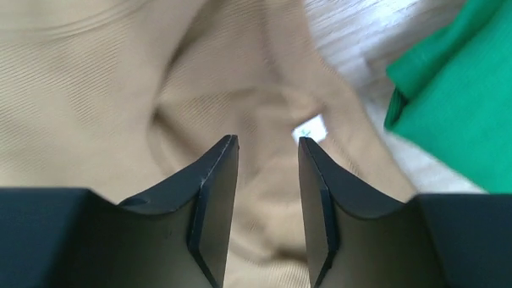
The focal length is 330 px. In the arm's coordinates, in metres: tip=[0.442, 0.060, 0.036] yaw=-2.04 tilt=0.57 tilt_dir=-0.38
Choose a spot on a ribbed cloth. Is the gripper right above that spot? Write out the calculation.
Ribbed cloth: at (467, 100)
Where the gripper would land: (269, 125)
Error right in the picture: about 0.078 m
Error up in the picture: about 0.026 m
Picture right, in the arm's axes = (cos(yaw), sin(yaw)) = (cos(-2.04), sin(-2.04)) = (-0.452, -0.892)
Picture up, in the arm's axes = (-sin(yaw), cos(yaw)) = (0.892, -0.452)
Move = error right * picture right + error up * picture up = 0.078 * (-0.452, -0.892) + 0.026 * (0.892, -0.452) = (-0.012, -0.081) m
New position = tip + move = (0.442, 0.060) + (-0.012, -0.081) = (0.430, -0.021) m
Length of the move = sqrt((-0.012)^2 + (-0.081)^2) = 0.082 m
Lined up (within 0.02 m)? 0.082 >= 0.02, so no
